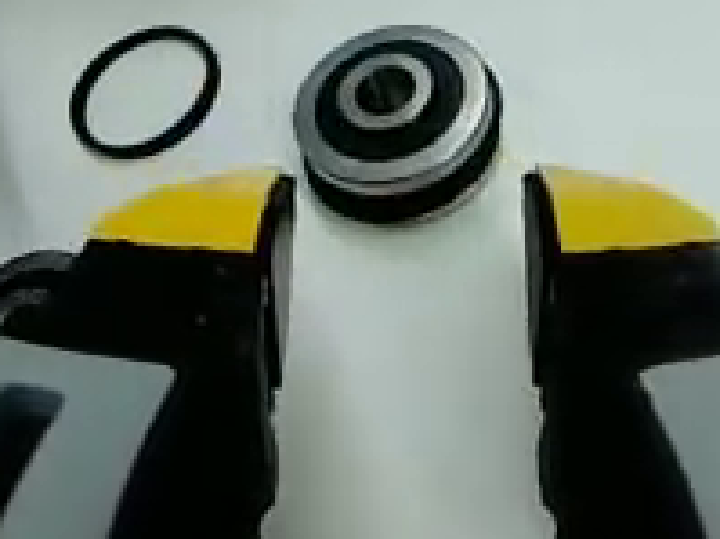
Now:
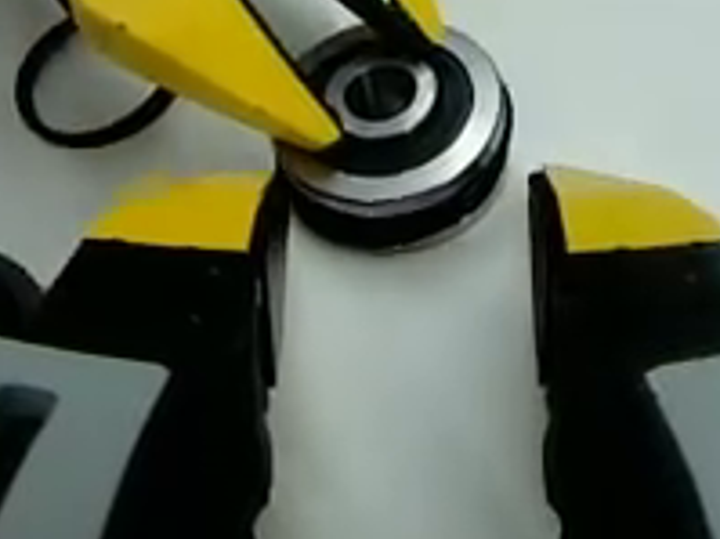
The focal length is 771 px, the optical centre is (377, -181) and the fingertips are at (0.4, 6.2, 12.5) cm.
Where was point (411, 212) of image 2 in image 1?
[413, 191]
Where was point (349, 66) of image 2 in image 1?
[360, 68]
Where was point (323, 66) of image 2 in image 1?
[338, 69]
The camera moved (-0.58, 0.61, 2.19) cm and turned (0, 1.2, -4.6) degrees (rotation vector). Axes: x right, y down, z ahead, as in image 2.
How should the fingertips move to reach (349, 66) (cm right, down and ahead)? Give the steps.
In image 1: (360, 68)
Lens distortion: small
Corrected for the turn = (360, 68) rotated by (0, -1.2, 4.6) degrees = (324, 65)
Parallax in x = 324 − 349 = -25 px
Pixels from centre = 324 − 377 = -53 px
Depth = (focal length × move right − pixels from centre × move ahead) ÷ parallax = (771 × (-0.58) − (-53) × 2.19) ÷ (-25) = (-447.18 − (-116.07)) ÷ (-25) = -331.11 ÷ (-25) = 13.2 cm
Right of the camera ≈ -0.5 cm
Down from the camera ≈ 4.4 cm
Offset = (right, down, depth) − fingertips = (-0.5, 4.4, 13.2) − (0.4, 6.2, 12.5) = (-0.9, -1.8, 0.7) cm
Is that point where the fingertips would close? maybe
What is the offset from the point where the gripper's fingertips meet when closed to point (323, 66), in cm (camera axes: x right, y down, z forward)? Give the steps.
In image 1: (338, 69)
Lens distortion: small
Corrected for the turn = (338, 69) rotated by (0, -1.2, 4.6) degrees = (302, 65)
Parallax in x = 302 − 323 = -21 px
Pixels from centre = 302 − 377 = -75 px
Depth = (focal length × move right − pixels from centre × move ahead) ÷ parallax = (771 × (-0.58) − (-75) × 2.19) ÷ (-21) = (-447.18 − (-164.25)) ÷ (-21) = -282.93 ÷ (-21) = 13.5 cm
Right of the camera ≈ -1.0 cm
Down from the camera ≈ 4.5 cm
Offset = (right, down, depth) − fingertips = (-1.0, 4.5, 13.5) − (0.4, 6.2, 12.5) = (-1.4, -1.7, 1.0) cm
Is that point where the fingertips would close? maybe
